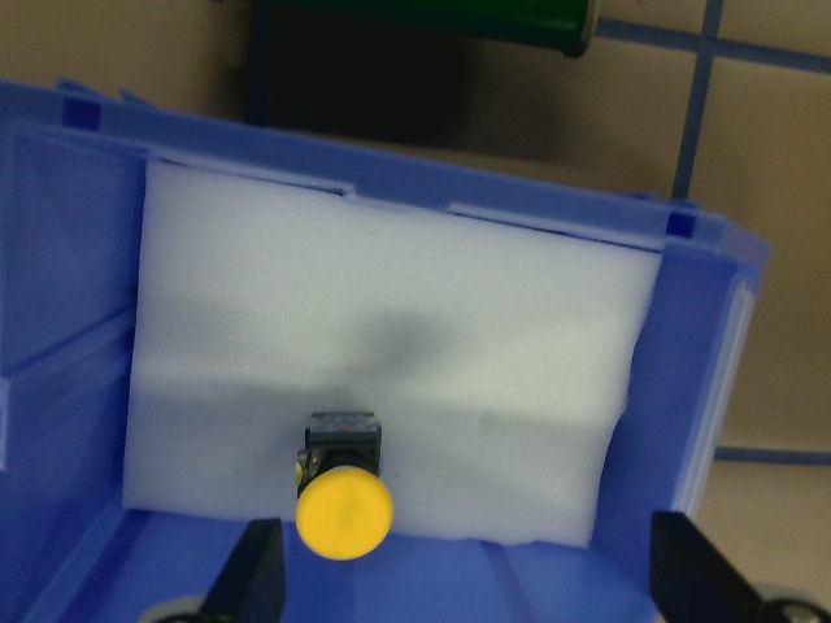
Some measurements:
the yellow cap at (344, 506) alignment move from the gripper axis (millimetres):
41 left and 28 down
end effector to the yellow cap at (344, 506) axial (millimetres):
76
